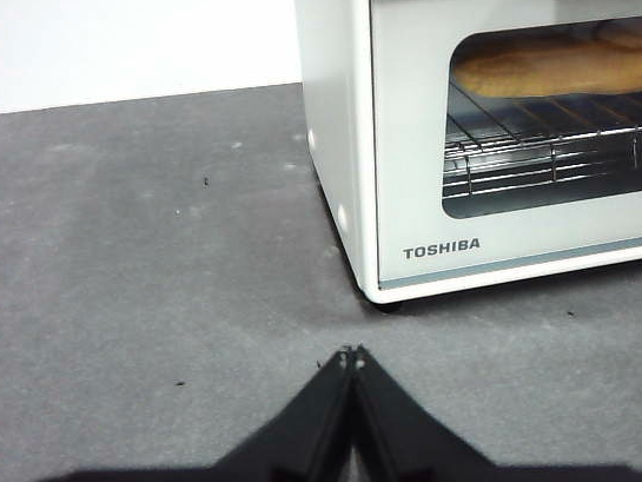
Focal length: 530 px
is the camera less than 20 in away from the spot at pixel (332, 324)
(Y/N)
Y.
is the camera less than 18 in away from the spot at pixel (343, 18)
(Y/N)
Y.
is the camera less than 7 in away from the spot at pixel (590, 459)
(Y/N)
N.
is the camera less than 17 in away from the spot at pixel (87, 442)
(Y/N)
Y.
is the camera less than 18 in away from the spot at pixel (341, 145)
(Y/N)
Y.
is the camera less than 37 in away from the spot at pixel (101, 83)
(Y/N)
Y.
